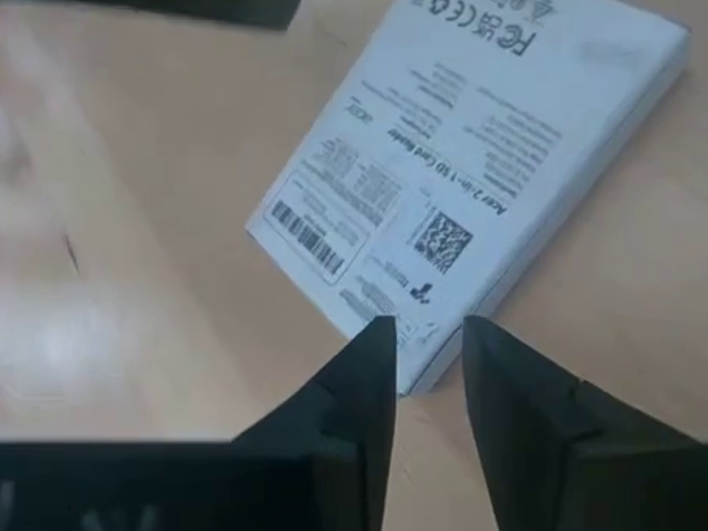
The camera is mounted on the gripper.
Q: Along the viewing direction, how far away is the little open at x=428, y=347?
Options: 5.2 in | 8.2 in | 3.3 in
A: 5.2 in
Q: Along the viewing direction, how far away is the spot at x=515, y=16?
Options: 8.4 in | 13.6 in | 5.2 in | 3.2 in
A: 5.2 in
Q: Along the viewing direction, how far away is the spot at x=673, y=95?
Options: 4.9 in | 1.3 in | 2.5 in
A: 4.9 in
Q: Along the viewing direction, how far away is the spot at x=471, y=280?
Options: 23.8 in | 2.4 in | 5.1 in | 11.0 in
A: 5.1 in
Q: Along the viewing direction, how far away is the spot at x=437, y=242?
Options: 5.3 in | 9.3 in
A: 5.3 in
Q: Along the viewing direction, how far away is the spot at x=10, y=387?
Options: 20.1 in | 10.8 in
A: 10.8 in
